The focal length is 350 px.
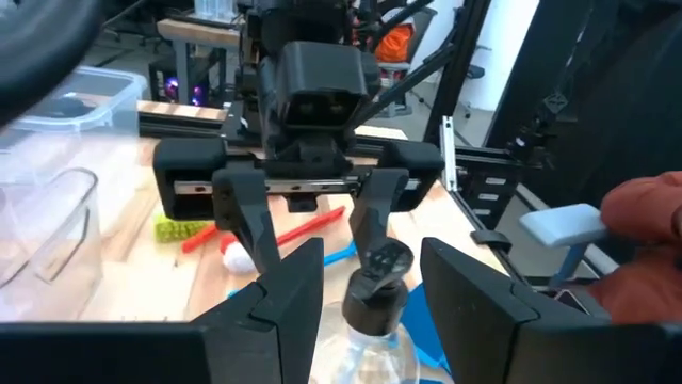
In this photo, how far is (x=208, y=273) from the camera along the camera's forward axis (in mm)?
375

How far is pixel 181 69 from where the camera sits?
1727mm

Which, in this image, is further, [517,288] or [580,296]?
[580,296]

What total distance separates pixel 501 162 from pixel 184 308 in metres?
0.663

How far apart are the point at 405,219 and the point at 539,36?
8.329 feet

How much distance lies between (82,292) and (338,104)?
0.293 m

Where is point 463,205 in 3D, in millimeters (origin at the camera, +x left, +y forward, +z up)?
(-206, 593, -17)

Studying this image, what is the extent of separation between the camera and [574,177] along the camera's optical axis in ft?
7.144

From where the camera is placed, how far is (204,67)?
2309 mm

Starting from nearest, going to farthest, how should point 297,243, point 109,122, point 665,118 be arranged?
point 109,122 < point 297,243 < point 665,118

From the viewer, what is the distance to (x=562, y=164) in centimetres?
225.7

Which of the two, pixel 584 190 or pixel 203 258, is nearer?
pixel 203 258

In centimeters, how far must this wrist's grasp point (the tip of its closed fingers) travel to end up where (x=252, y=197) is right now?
10.6

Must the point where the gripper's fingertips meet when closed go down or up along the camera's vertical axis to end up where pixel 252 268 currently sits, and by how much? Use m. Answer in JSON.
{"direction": "down", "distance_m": 0.061}

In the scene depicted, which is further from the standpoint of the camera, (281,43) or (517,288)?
(281,43)

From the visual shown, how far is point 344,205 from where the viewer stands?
0.534 meters

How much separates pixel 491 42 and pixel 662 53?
6.279 feet

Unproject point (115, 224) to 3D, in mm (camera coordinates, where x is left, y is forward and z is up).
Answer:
(278, 417, -36)

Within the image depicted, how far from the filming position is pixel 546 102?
69.5 cm

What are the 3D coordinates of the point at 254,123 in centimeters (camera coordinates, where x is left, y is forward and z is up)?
(16.5, 64.0, 13.4)

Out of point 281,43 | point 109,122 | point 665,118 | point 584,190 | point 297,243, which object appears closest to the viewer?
point 281,43

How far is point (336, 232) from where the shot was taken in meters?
0.474

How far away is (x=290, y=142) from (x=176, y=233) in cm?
25.3

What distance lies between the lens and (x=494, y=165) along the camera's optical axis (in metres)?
0.736

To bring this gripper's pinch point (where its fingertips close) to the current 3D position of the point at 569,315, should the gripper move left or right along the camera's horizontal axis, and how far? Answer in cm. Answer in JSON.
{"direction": "right", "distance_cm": 3.0}

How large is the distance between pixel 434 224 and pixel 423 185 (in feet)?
0.954

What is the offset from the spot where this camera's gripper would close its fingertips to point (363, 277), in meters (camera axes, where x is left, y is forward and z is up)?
(0.001, 0.038, -0.016)
